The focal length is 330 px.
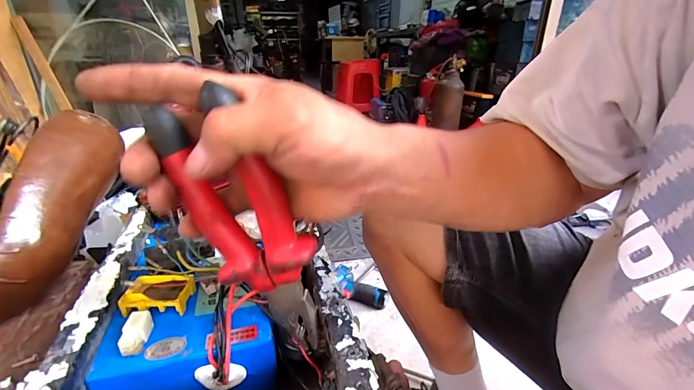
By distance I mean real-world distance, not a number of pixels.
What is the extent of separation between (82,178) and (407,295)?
1.461ft

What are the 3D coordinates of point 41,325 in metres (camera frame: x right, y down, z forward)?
(-0.341, 0.146, 0.370)

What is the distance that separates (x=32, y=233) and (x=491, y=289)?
0.554 metres

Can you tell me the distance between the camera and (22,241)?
15.24 inches

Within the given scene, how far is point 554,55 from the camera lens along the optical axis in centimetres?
29.6

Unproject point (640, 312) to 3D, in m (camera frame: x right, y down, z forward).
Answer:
(0.193, 0.077, 0.218)

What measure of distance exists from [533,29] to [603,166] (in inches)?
72.07

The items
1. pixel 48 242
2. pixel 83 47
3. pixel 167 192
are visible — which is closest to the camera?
pixel 167 192

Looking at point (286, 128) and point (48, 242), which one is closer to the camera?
point (286, 128)

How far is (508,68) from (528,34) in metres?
0.182

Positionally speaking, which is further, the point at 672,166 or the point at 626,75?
the point at 626,75

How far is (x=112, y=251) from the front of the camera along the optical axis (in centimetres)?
34.2

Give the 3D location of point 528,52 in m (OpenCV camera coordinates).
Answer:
(0.939, -0.739, 1.717)

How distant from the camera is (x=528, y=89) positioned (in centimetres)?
31.1

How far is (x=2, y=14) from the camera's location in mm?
1050

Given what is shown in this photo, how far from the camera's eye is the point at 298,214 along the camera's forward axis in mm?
224

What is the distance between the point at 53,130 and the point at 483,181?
48.4 centimetres

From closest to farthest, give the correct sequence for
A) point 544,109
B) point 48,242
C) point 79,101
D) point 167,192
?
point 167,192, point 544,109, point 48,242, point 79,101

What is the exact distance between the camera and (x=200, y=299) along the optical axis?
0.310 meters

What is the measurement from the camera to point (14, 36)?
1.081 metres

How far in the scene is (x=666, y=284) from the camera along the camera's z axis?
0.662 feet

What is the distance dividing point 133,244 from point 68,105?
3.907 feet

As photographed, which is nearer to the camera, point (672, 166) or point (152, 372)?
point (672, 166)
